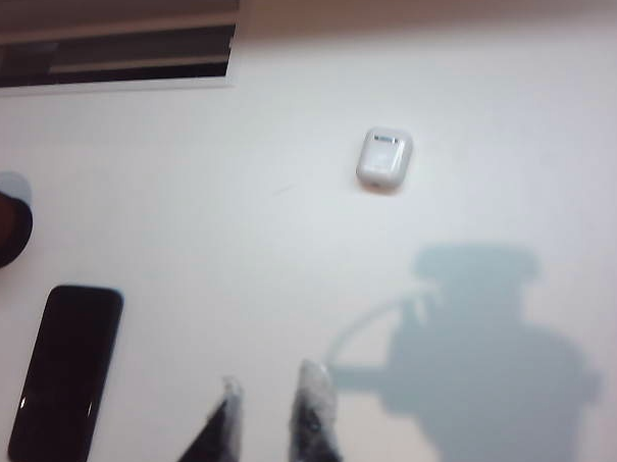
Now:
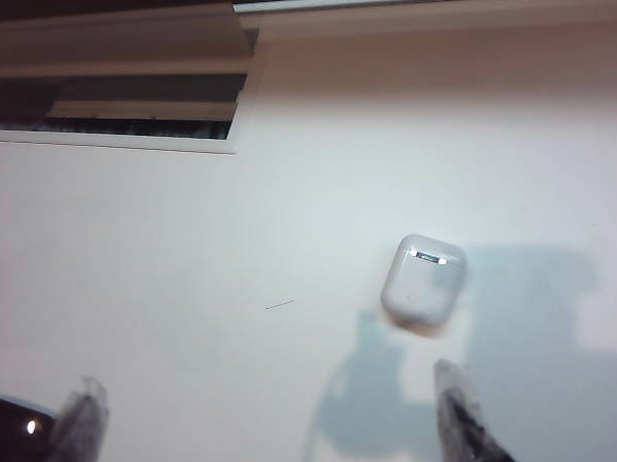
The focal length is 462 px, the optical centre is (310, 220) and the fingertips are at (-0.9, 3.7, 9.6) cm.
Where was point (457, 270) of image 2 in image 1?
[406, 146]
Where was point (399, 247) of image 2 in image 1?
[366, 136]
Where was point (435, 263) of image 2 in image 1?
[392, 142]
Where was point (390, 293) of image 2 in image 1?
[362, 166]
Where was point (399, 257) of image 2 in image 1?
[367, 142]
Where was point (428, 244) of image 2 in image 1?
[386, 131]
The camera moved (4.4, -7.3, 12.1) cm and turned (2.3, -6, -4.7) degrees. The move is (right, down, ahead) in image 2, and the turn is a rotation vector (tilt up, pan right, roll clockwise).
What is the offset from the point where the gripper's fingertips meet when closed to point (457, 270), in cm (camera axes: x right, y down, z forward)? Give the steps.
Same point in image 1: (406, 146)
Lens distortion: small
With the camera's turn undone = (406, 146) rotated by (-2.3, 6, 4.7) degrees = (462, 173)
Parallax in y = 173 - 270 = -97 px
Pixels from centre = 173 - 220 = -47 px
Depth = (focal length * move down - pixels from centre * move ahead) / parallax = (462 * (-7.3) - (-47) * 12.1) / (-97) = (-3372.6 - (-568.7)) / (-97) = -2803.9 / (-97) = 28.9 cm
Right of the camera = (x - centre x) * depth / focal length = (457 - 310) * 28.9 / 462 = 9.2 cm
Down from the camera = (y - centre y) * depth / focal length = (270 - 220) * 28.9 / 462 = 3.1 cm
Offset = (right, down, depth) - fingertips = (9.2, 3.1, 28.9) - (-0.9, 3.7, 9.6) = (10.1, -0.6, 19.3) cm
If I closed now, would that point be between the fingertips? no
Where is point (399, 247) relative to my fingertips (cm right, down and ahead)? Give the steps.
Same point in image 1: (366, 136)
Lens distortion: small
With the camera's turn undone = (366, 136) rotated by (-2.3, 6, 4.7) degrees = (421, 161)
Parallax in y = 161 - 247 = -86 px
Pixels from centre = 161 - 220 = -59 px
Depth = (focal length * move down - pixels from centre * move ahead) / parallax = (462 * (-7.3) - (-59) * 12.1) / (-86) = (-3372.6 - (-713.9)) / (-86) = -2658.7 / (-86) = 30.9 cm
Right of the camera = (x - centre x) * depth / focal length = (399 - 310) * 30.9 / 462 = 6.0 cm
Down from the camera = (y - centre y) * depth / focal length = (247 - 220) * 30.9 / 462 = 1.8 cm
Offset = (right, down, depth) - fingertips = (6.0, 1.8, 30.9) - (-0.9, 3.7, 9.6) = (6.9, -1.9, 21.3) cm
If I closed now, would that point be between the fingertips? no
